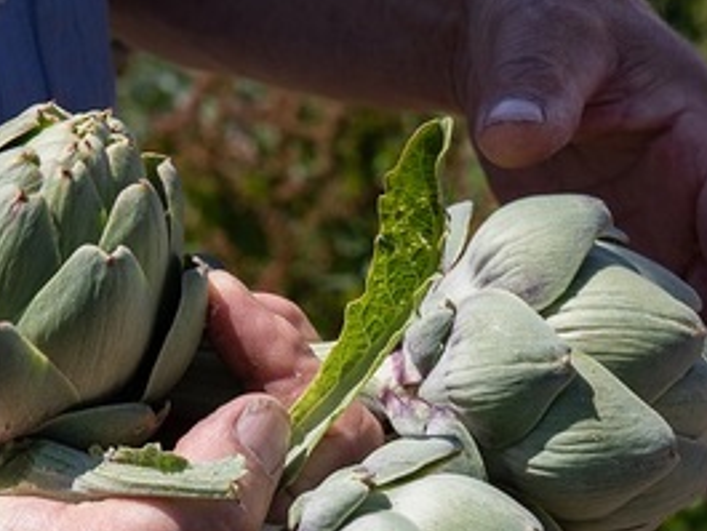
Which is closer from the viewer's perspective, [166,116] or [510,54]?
[510,54]

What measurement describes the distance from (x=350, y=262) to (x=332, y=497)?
2.33m

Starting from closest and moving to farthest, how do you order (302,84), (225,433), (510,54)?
(225,433), (510,54), (302,84)

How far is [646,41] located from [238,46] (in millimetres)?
383

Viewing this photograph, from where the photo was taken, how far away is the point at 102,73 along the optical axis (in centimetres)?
162

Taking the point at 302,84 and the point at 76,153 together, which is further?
the point at 302,84

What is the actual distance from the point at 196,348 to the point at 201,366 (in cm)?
4

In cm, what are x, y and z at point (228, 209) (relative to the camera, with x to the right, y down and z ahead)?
(-20, -9, 351)

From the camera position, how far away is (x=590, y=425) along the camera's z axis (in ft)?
3.88

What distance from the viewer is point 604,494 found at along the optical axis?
119 centimetres

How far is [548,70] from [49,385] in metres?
0.43

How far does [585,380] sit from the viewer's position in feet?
3.90

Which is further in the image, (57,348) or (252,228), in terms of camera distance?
(252,228)

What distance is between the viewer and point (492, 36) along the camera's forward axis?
1.49m

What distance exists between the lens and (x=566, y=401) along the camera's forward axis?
1.19 metres

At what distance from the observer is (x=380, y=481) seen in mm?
1149

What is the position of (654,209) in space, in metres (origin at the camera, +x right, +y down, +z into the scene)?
(0.22, -0.04, 1.57)

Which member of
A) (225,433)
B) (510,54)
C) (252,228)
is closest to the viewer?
(225,433)

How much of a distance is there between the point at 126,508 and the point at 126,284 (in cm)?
12

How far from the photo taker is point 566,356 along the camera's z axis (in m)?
1.18

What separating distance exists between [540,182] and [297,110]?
1.85 meters

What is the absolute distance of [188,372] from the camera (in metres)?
1.26

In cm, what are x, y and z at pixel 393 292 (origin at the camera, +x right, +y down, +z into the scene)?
(2, 1, 123)
